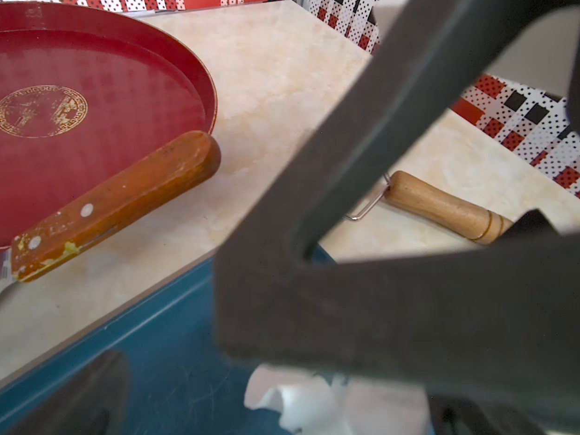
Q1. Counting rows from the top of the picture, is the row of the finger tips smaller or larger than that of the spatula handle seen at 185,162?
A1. larger

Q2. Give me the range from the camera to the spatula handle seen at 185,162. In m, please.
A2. around 0.152 m

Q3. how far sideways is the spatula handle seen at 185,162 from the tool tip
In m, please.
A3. left: 0.042 m

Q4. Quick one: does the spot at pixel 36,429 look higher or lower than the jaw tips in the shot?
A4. lower

